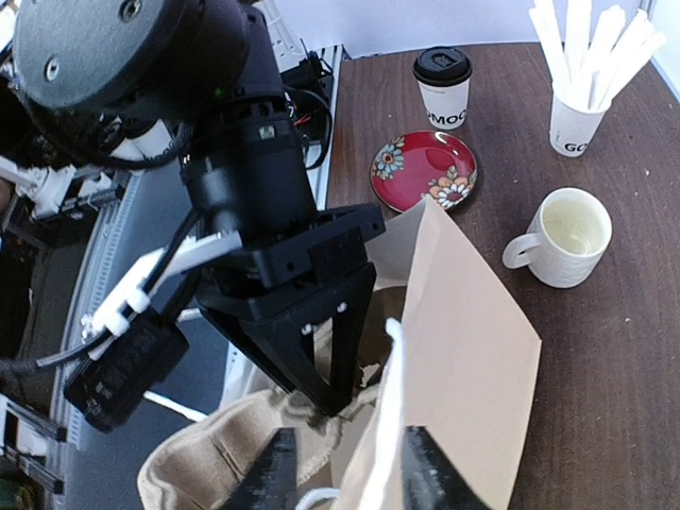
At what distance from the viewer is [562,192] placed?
0.366 metres

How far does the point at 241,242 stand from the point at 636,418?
0.471 meters

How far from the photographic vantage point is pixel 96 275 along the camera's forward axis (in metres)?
0.630

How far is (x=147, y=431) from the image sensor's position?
0.456 meters

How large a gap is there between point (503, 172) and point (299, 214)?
1.435ft

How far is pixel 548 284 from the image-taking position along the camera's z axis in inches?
15.94

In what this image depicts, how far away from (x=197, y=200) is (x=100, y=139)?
71.1cm

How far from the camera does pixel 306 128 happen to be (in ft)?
2.026

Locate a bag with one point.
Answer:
(468, 329)

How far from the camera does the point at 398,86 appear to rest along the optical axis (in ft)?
2.051

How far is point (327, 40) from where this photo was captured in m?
0.731

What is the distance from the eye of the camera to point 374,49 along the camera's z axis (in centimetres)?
74.4

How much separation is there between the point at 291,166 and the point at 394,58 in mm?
645

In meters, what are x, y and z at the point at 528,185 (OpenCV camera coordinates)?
(0.265, -0.097, 0.471)

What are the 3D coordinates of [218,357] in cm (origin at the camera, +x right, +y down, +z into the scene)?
(-18.2, 15.0, 48.1)

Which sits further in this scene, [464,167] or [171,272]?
[464,167]

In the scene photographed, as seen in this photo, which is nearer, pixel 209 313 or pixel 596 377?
pixel 209 313

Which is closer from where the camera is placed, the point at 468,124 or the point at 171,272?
the point at 171,272
